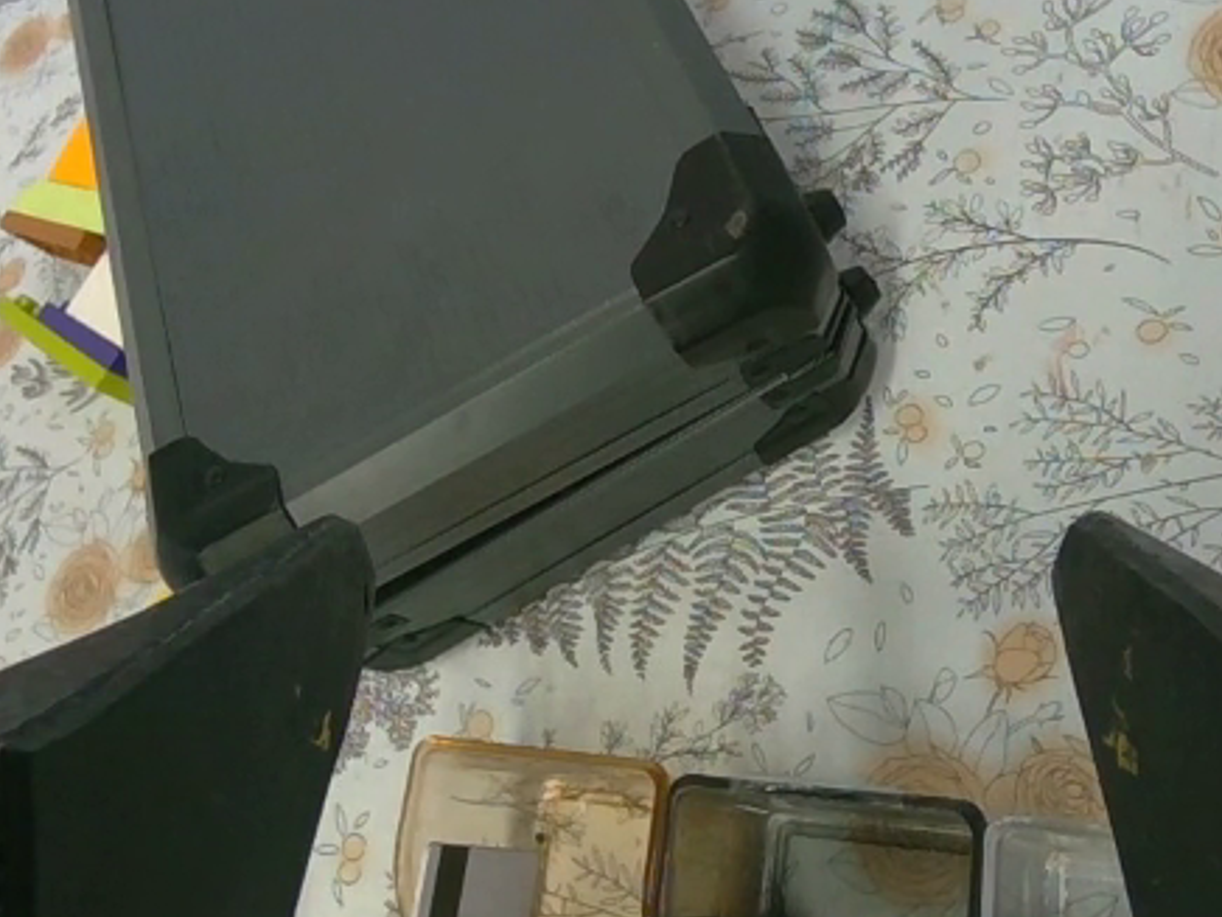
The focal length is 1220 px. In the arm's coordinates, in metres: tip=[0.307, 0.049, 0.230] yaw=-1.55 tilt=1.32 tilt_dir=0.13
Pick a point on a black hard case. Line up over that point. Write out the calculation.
Black hard case: pixel (416, 124)
Where the gripper would land: (1039, 760)
Gap right in the image ~ -0.152 m
Gap up in the image ~ 0.184 m
Image right, in the arm's axes = (cos(yaw), sin(yaw)) = (cos(-1.55), sin(-1.55)) = (0.021, -1.000)
Image up, in the arm's axes = (-sin(yaw), cos(yaw)) = (1.000, 0.021)
Move = gap right * image right + gap up * image up = -0.152 * (0.021, -1.000) + 0.184 * (1.000, 0.021) = (0.181, 0.156) m
New position = tip + move = (0.307, 0.049) + (0.181, 0.156) = (0.488, 0.205) m
Distance to move = sqrt(0.181**2 + 0.156**2) = 0.239 m
Lined up before moving (within 0.02 m)? 0.239 >= 0.02, so no
